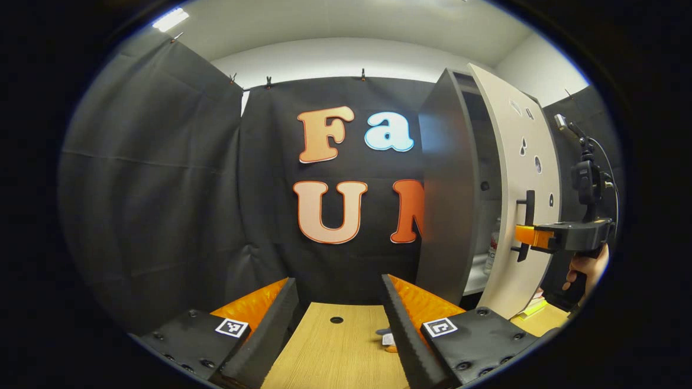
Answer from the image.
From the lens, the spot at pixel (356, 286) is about 79.9 cm away.
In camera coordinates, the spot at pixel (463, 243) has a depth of 35.7 cm.
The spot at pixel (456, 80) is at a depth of 35.8 cm.
